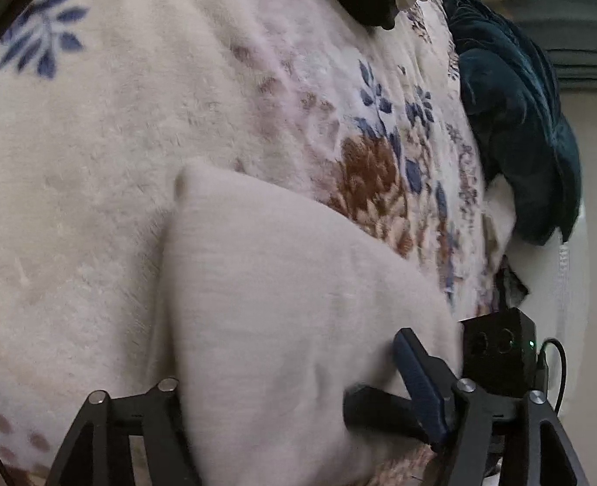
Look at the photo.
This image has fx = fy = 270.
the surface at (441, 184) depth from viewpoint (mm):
377
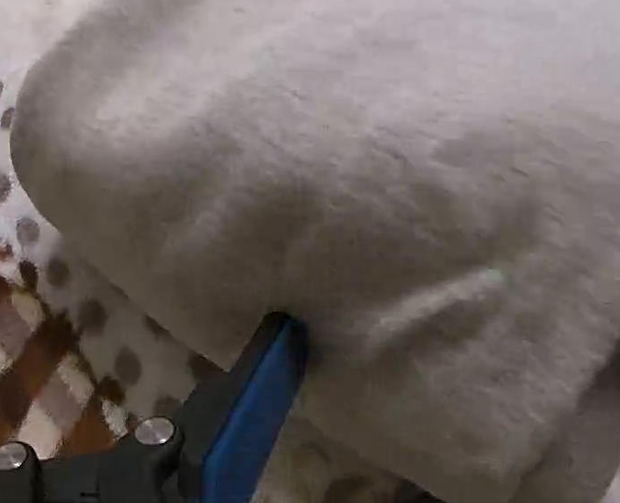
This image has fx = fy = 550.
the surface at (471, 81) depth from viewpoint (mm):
103
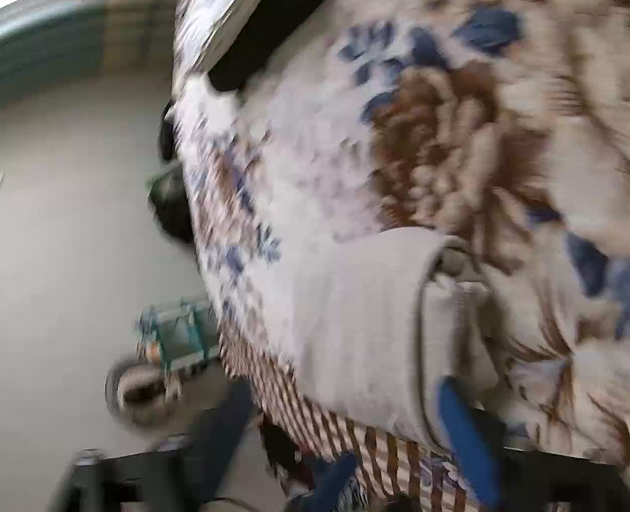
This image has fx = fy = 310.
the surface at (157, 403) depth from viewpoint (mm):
1515
